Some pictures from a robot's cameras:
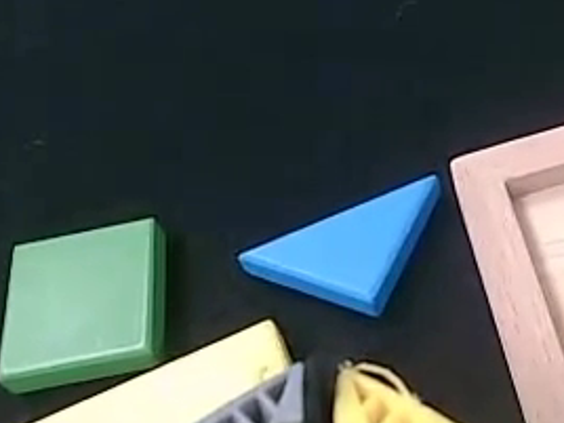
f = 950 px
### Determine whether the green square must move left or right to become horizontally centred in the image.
right

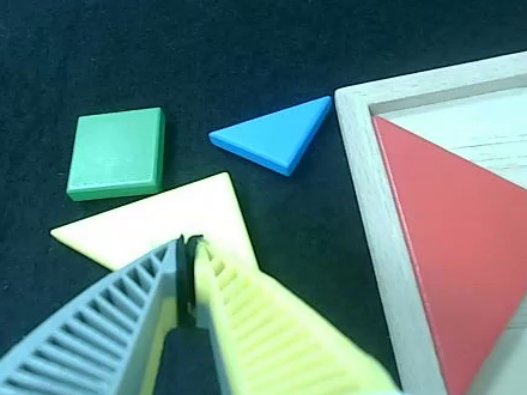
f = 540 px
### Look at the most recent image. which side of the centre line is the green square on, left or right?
left

